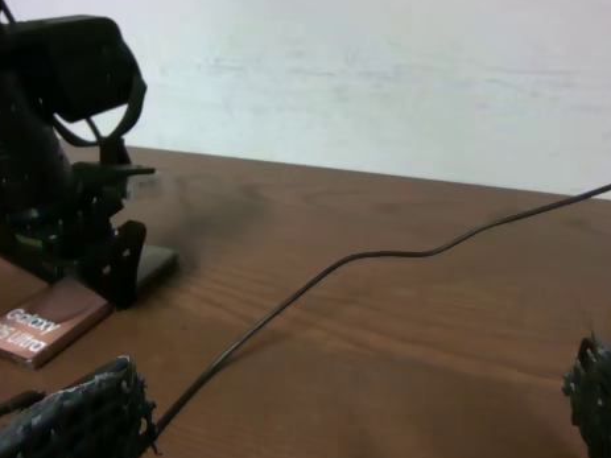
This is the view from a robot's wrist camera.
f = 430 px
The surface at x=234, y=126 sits 68.0 cm from the camera.
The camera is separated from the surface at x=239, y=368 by 31.8 cm.
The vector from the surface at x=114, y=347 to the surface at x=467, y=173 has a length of 47.3 cm.
